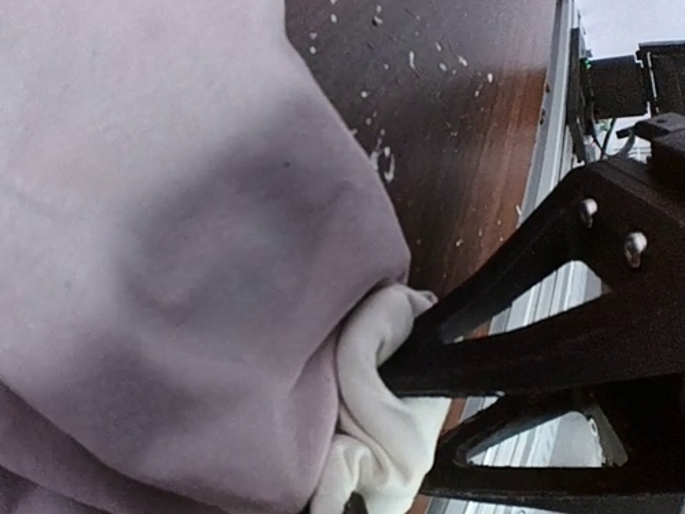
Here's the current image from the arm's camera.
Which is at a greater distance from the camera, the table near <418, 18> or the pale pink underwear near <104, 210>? It would be the table.
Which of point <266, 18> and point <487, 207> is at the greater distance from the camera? The more distant is point <487, 207>.
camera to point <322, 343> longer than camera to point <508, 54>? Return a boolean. False
